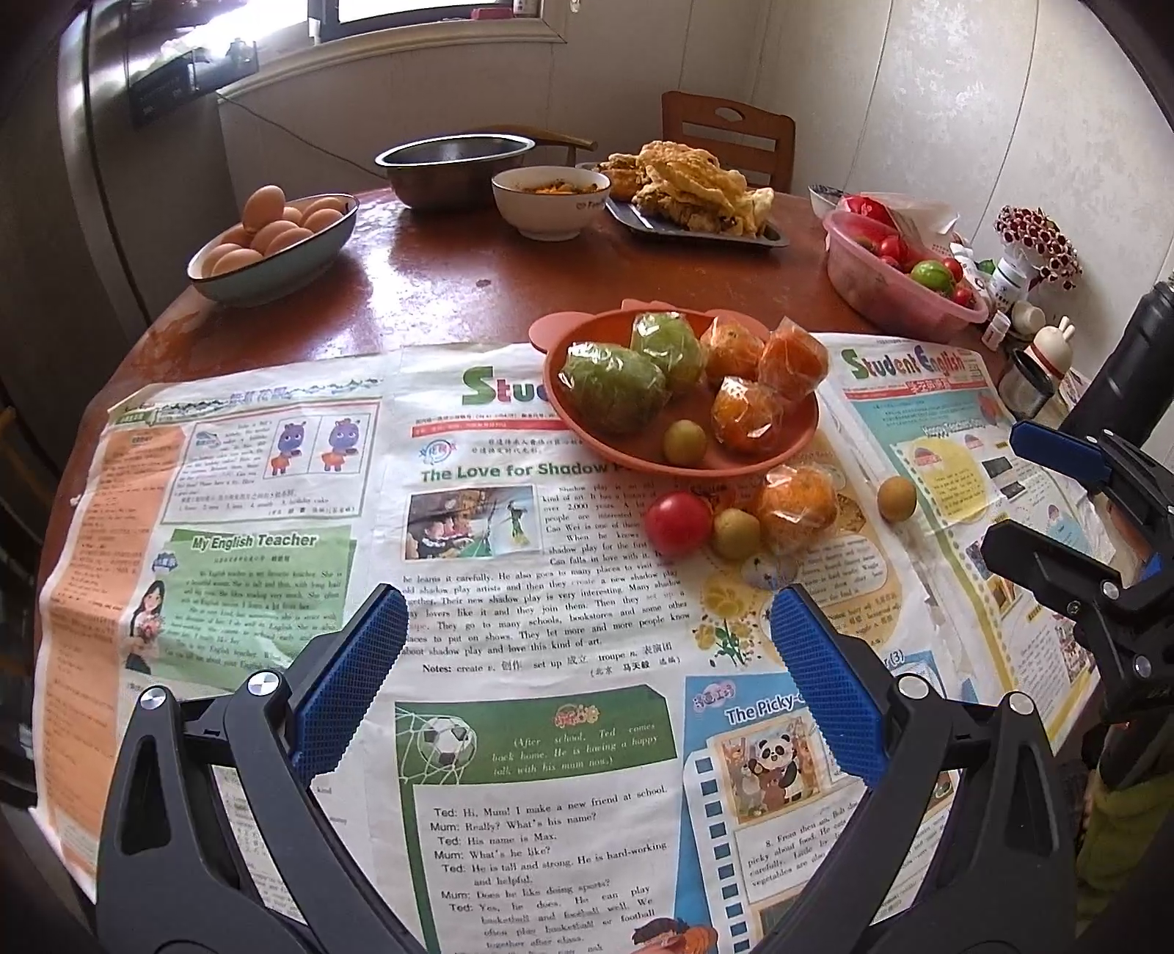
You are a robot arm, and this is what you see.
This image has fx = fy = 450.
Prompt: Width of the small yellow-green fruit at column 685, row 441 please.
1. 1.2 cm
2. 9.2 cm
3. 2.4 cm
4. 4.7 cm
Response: 3

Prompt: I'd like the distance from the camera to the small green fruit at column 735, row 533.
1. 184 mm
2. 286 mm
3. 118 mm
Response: 1

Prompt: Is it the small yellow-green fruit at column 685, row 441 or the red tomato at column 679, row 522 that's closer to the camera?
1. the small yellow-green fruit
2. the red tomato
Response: 2

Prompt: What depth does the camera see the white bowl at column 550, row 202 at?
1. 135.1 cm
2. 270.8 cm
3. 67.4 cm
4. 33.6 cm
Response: 4

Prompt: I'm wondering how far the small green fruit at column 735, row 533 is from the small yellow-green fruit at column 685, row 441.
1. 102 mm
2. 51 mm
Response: 2

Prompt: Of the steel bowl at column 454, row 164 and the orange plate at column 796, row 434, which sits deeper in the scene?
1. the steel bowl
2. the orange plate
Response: 1

